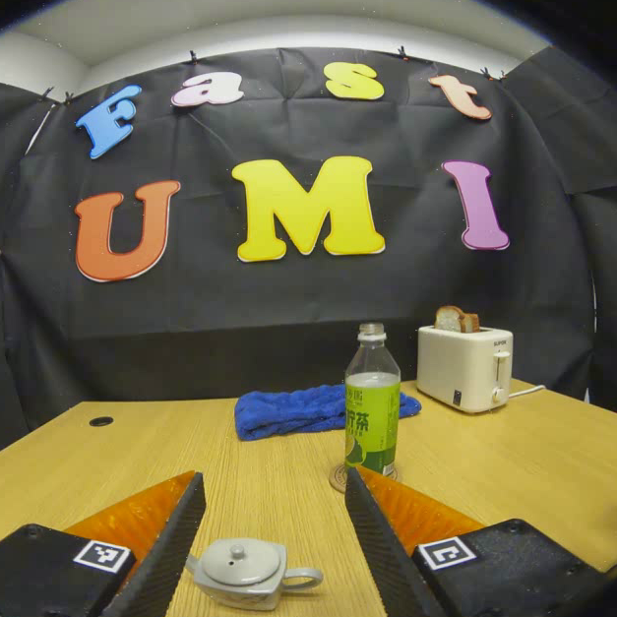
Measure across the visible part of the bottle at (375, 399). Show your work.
Real size: about 5.3 cm
Edge pixels: (345, 399), (399, 399)
Size in the image = 399 - 345 = 54 px
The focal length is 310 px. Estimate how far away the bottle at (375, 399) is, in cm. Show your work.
Depth = focal length * real size / size in the image = 310 * 5.3 / 54 = 30.4 cm
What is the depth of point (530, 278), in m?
0.611
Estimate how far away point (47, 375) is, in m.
0.682
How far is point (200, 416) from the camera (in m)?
0.596
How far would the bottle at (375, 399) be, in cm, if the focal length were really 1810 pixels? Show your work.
Depth = focal length * real size / size in the image = 1810 * 5.3 / 54 = 177.6 cm
